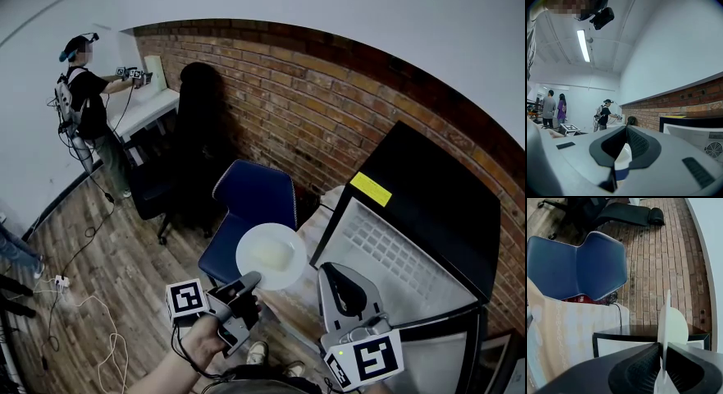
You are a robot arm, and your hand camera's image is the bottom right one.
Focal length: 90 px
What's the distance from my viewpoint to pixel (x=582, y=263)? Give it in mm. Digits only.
610
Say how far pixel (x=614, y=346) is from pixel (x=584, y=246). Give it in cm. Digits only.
60.8
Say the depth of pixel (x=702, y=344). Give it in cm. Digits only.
19.5
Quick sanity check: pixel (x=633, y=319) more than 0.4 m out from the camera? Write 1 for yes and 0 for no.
1
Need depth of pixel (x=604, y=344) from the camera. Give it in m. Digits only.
0.366
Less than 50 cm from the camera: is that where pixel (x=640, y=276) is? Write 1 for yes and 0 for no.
0
